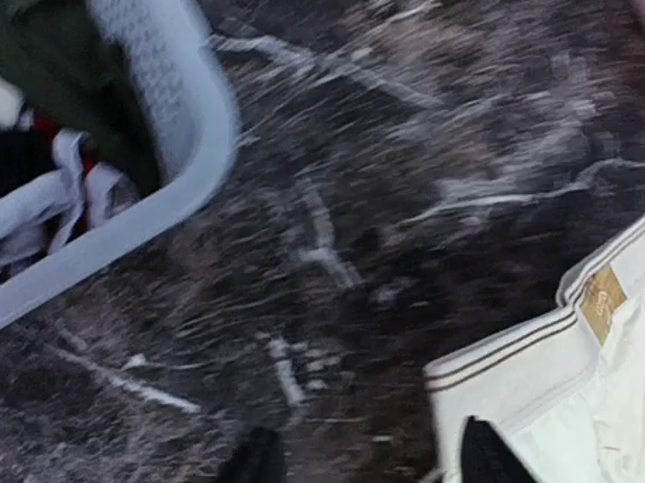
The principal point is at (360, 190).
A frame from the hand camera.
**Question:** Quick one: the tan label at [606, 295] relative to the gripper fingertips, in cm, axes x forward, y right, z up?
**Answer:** 13.3, 12.5, 0.0

